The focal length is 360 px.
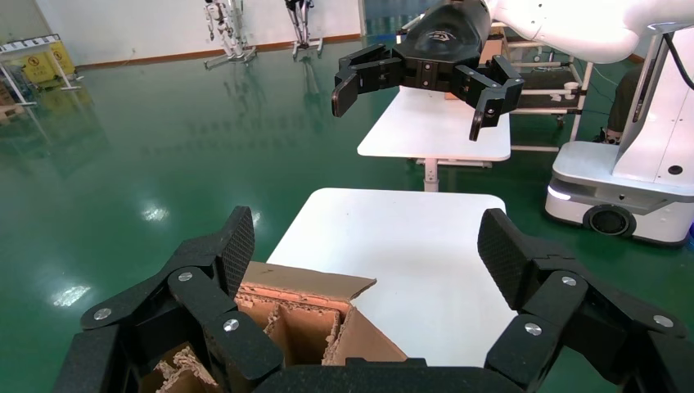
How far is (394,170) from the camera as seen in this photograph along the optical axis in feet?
9.437

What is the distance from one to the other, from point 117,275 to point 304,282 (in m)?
2.033

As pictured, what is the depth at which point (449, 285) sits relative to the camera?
2.510ft

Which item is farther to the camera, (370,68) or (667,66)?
(667,66)

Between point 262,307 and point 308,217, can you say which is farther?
point 308,217

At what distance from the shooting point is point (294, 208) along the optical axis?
8.227 ft

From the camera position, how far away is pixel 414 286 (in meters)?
0.778

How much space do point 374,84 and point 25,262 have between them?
276.6 centimetres

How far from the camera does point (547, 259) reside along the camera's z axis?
0.389 feet

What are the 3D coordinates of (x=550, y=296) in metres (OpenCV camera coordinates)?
(0.055, 0.026, 0.096)

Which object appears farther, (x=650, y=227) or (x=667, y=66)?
(x=650, y=227)

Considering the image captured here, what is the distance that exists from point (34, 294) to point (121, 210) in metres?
0.779

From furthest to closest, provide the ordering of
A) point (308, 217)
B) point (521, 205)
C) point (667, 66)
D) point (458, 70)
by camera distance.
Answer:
point (521, 205) > point (667, 66) > point (308, 217) > point (458, 70)

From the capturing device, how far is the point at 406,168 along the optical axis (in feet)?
9.514

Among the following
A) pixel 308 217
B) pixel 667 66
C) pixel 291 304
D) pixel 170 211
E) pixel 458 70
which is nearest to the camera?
pixel 458 70

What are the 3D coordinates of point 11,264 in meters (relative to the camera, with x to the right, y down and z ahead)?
(-2.058, 0.386, 2.161)

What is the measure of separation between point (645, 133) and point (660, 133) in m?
0.052

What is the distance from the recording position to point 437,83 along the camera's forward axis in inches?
12.46

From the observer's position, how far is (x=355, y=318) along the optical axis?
399 mm

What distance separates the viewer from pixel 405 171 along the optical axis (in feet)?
9.351

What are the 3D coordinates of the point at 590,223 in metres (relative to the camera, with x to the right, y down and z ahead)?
(1.268, 0.120, 1.845)

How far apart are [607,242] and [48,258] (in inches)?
126.88

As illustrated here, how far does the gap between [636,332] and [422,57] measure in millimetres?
268
